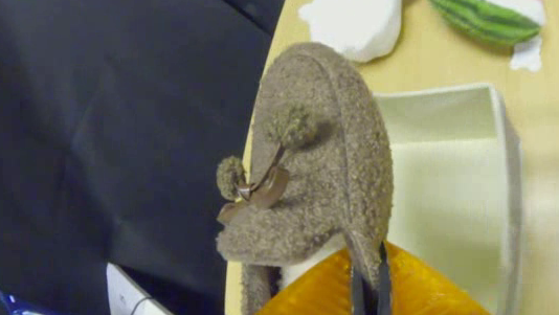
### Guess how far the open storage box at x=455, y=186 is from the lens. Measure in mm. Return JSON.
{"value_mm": 334}

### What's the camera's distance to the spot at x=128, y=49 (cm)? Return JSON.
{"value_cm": 79.0}

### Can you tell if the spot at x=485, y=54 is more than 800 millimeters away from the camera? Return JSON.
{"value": false}

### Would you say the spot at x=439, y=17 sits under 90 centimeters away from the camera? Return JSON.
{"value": true}

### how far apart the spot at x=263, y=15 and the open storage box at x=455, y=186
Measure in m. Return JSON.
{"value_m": 0.858}

